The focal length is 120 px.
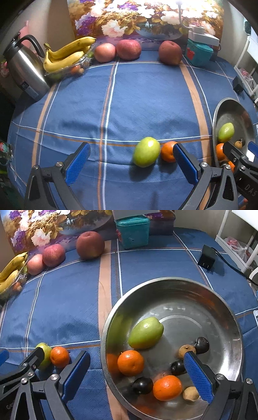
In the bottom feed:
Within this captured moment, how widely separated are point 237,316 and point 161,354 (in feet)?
0.656

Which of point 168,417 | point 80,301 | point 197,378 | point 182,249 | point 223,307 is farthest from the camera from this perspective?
point 182,249

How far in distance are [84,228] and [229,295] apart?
440mm

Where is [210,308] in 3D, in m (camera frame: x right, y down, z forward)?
(0.152, -0.012, 0.185)

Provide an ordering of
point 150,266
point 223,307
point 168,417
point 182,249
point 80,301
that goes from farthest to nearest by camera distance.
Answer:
point 182,249 → point 150,266 → point 80,301 → point 223,307 → point 168,417

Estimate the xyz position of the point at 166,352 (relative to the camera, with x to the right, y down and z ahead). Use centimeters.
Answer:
(5.8, 5.8, 17.4)

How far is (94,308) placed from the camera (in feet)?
0.703

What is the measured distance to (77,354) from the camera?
18.1 centimetres

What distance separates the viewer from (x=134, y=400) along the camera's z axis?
12.8cm

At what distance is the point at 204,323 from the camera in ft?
0.609

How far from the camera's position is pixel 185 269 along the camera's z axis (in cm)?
24.4

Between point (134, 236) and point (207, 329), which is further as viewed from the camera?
point (134, 236)

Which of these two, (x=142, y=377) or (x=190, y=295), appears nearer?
(x=142, y=377)

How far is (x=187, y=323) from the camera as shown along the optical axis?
191 mm

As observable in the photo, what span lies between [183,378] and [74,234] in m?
0.457

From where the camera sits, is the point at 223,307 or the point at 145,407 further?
the point at 223,307

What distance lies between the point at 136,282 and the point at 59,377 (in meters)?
0.207

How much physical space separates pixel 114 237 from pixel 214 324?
0.364m

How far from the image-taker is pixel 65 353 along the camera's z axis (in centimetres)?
16.3

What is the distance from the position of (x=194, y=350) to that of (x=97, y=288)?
8.21 inches

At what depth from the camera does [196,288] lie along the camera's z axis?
0.188 metres

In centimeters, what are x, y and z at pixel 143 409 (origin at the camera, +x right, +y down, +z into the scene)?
(1.6, 12.2, 11.7)

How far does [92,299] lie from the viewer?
0.223 metres
